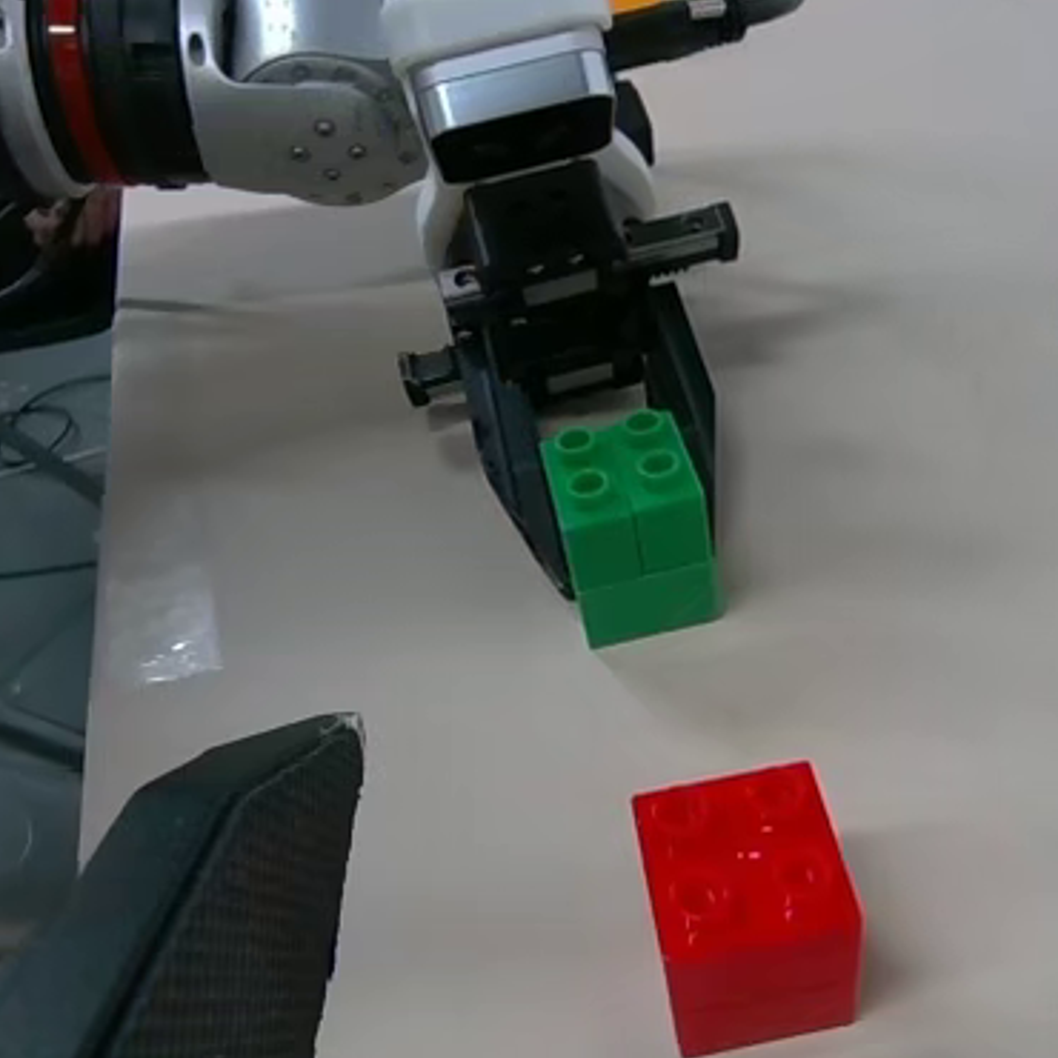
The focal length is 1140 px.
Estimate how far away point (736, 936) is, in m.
0.159
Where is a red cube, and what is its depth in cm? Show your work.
Location: (747, 905)
Opposite edges: (656, 928), (853, 887)
Span in the image = √((853 − 656)² + (928 − 887)²) = 201 px
Actual span ≈ 2.8 cm
Depth = focal length × actual span ÷ span in the image = 1140 × 2.8 ÷ 201 = 15.9 cm
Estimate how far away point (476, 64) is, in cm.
22.3
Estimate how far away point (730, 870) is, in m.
0.165
